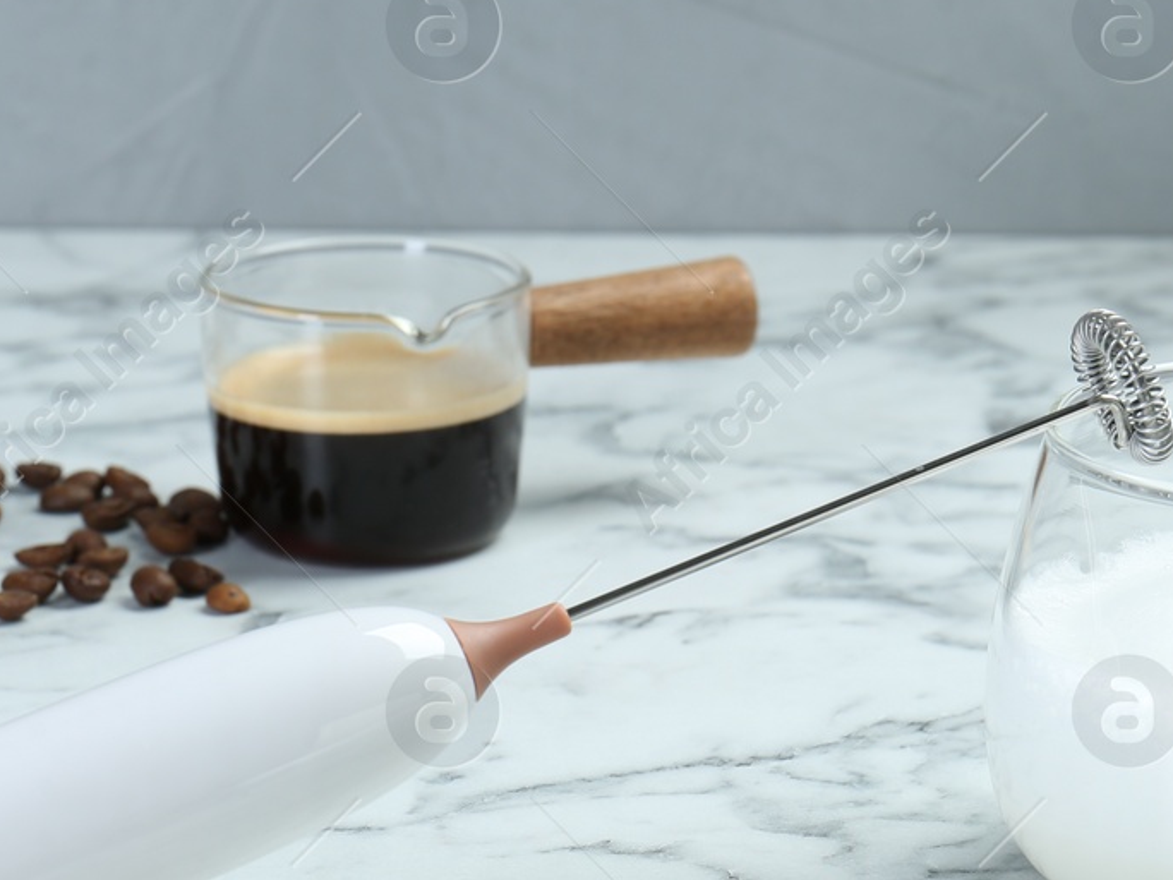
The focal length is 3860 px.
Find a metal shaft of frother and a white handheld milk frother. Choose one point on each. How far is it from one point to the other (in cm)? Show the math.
Metal shaft of frother: at (1103, 388), depth ≈ 59.9 cm
White handheld milk frother: at (122, 795), depth ≈ 55.1 cm
Offset in the image plane ≈ 15.5 cm
Depth offset = 59.9 - 55.1 = 4.8 cm
Straight-line distance = √(offset in the image plane² + depth offset²) = √(15.5² + 4.8²) = 16.2 cm
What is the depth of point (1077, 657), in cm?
55.9
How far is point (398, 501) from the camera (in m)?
0.741
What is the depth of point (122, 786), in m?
0.552
